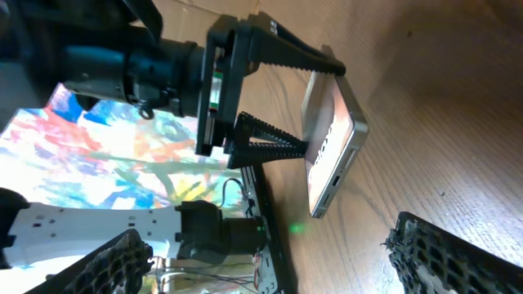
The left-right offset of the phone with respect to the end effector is 4.9 cm right.
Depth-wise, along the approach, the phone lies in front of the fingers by 9.0 cm.
